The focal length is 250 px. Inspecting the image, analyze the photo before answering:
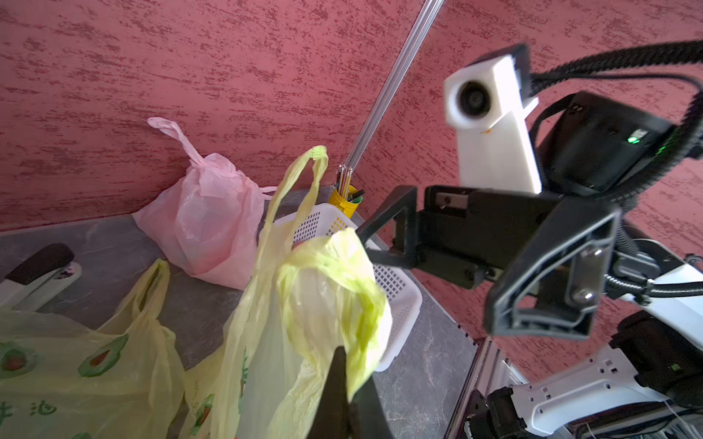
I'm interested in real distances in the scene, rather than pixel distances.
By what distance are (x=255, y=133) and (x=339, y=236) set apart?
22.56 inches

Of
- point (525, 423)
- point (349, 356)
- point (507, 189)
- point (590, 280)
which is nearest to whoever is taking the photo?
point (349, 356)

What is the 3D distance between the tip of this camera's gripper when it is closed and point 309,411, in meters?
0.043

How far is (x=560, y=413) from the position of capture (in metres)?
0.386

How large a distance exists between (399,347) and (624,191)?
0.403 metres

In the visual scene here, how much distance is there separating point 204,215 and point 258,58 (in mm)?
306

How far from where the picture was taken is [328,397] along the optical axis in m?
0.069

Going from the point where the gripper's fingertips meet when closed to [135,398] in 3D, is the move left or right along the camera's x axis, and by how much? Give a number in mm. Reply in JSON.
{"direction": "left", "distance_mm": 275}

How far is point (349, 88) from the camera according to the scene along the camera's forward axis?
0.717 m

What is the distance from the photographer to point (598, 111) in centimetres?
16.7

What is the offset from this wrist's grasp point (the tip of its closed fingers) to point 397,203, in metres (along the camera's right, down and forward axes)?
(0.037, -0.061, 0.093)

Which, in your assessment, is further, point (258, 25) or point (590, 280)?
point (258, 25)

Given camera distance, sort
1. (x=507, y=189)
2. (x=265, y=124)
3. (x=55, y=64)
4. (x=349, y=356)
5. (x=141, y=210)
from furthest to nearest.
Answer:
(x=265, y=124) > (x=141, y=210) > (x=55, y=64) > (x=507, y=189) > (x=349, y=356)

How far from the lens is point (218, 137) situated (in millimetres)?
545

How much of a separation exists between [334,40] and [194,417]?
708mm

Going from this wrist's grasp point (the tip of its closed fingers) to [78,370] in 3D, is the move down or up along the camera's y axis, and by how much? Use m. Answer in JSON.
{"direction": "down", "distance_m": 0.131}

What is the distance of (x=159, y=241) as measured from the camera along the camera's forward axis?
470 mm

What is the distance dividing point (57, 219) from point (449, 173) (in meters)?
0.917

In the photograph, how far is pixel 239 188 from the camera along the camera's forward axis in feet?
1.572

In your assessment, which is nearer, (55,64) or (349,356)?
(349,356)

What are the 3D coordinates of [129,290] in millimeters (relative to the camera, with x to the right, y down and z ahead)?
(-374, 116, 420)

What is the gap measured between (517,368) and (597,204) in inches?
33.81

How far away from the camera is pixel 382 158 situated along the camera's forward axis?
91.3 centimetres

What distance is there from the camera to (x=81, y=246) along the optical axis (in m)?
0.431

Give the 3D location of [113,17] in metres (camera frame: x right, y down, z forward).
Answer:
(-0.314, -0.251, 0.329)

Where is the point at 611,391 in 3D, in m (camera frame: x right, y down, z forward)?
(0.368, 0.228, 0.345)
